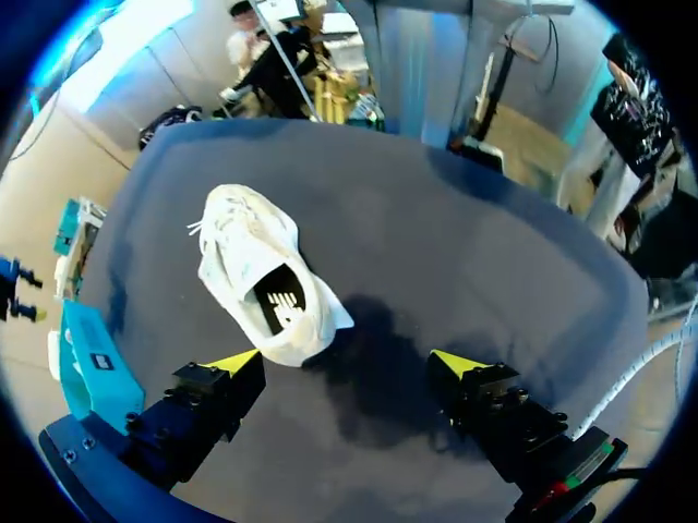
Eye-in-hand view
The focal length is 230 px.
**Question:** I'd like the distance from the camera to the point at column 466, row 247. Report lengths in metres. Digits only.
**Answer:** 0.278

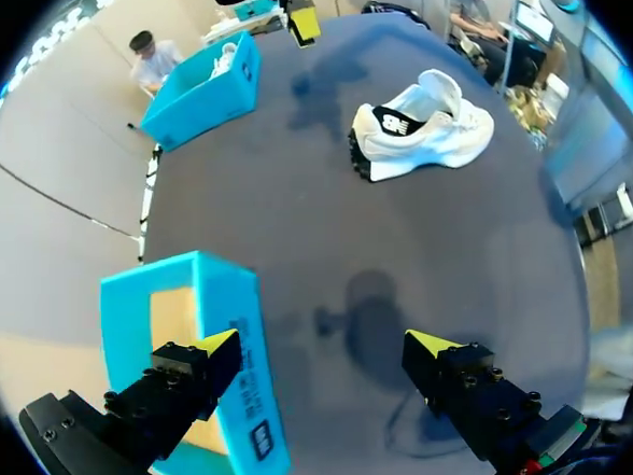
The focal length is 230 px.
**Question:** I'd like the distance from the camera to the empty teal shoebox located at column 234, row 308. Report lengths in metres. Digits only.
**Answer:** 0.272

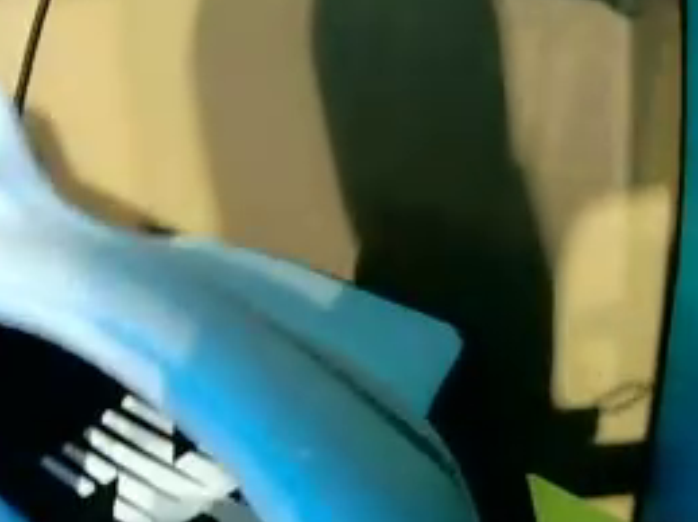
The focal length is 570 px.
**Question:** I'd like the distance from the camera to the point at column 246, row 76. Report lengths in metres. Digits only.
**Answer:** 0.155

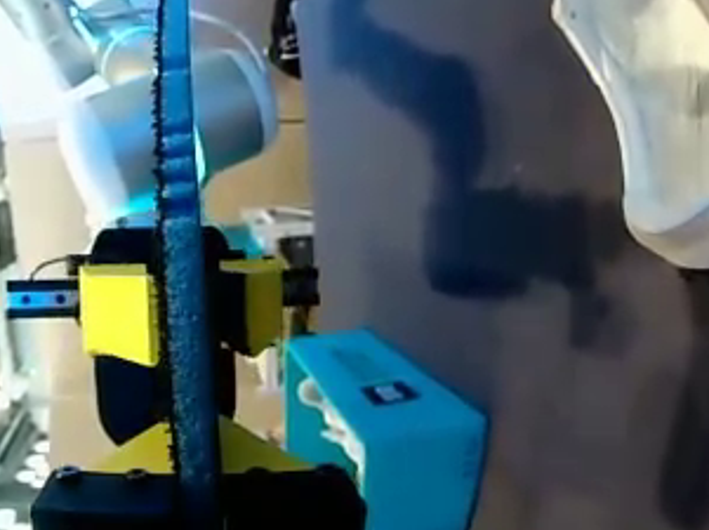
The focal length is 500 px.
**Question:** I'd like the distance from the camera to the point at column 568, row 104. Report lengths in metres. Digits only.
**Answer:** 0.355

